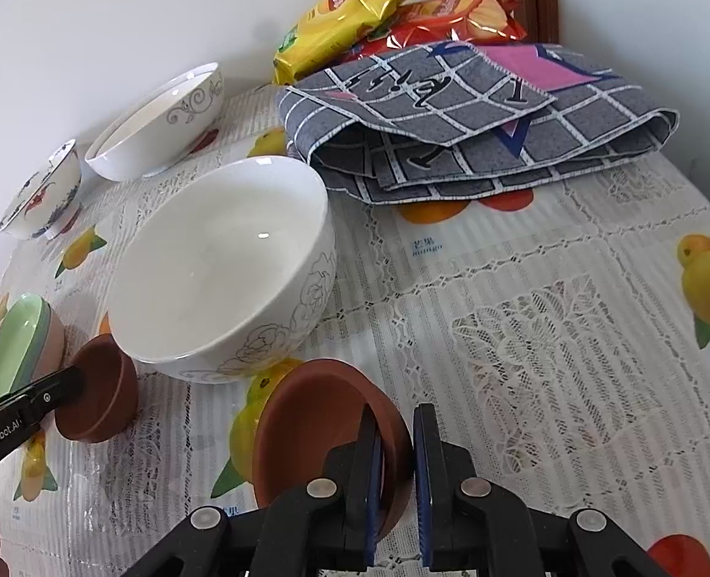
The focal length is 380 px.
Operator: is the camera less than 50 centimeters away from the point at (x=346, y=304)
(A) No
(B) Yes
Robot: B
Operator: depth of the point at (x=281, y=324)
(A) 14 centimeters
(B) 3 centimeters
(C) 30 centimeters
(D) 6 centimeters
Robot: A
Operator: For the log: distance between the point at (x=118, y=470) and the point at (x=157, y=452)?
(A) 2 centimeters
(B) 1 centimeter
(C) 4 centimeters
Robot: C
